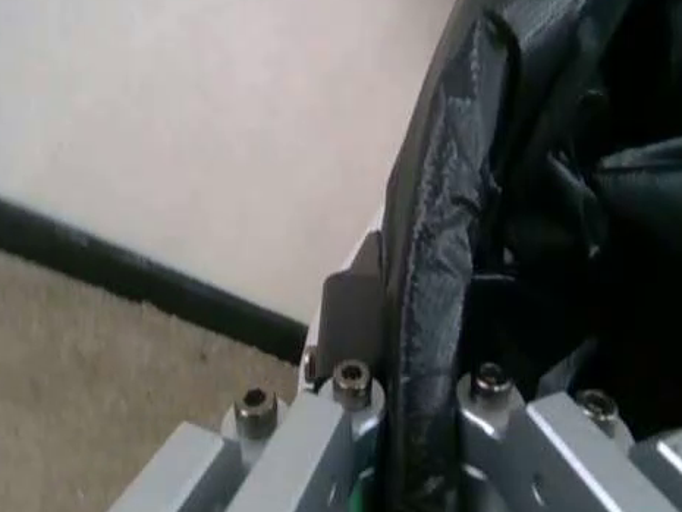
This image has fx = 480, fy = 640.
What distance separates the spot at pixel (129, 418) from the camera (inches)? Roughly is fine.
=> 19 inches
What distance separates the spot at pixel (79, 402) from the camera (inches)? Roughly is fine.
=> 18 inches
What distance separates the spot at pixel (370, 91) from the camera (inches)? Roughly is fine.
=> 16 inches
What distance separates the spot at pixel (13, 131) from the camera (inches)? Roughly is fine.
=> 18 inches
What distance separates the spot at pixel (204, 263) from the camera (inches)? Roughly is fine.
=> 20 inches
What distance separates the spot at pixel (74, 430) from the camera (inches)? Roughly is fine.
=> 18 inches
